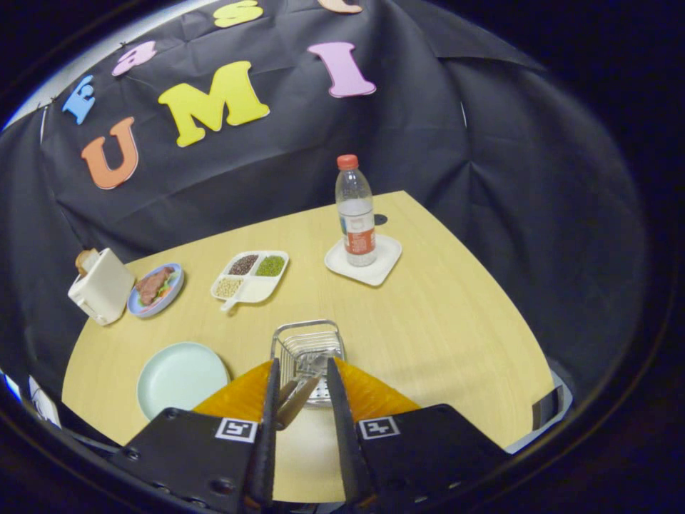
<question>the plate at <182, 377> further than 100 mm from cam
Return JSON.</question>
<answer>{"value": true}</answer>
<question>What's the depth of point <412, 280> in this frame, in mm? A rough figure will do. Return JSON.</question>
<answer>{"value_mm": 393}</answer>
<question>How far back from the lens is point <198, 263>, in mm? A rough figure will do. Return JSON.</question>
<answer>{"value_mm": 554}</answer>
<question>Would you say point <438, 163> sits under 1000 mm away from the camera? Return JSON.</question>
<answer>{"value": true}</answer>
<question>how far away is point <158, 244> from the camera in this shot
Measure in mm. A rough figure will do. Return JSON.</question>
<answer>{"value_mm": 739}</answer>
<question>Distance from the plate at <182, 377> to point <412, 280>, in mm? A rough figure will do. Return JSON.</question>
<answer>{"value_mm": 444}</answer>
